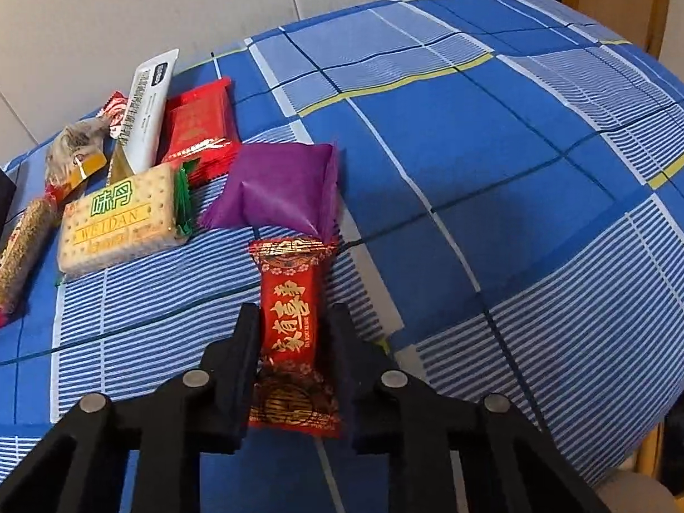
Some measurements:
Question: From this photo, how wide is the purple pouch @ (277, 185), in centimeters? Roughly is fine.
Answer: Approximately 5 centimeters.

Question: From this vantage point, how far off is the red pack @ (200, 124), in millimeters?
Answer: Approximately 213 millimeters.

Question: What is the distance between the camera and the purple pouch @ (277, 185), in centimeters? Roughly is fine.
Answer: Approximately 15 centimeters.

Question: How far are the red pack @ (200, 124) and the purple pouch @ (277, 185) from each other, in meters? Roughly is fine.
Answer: Approximately 0.10 meters.

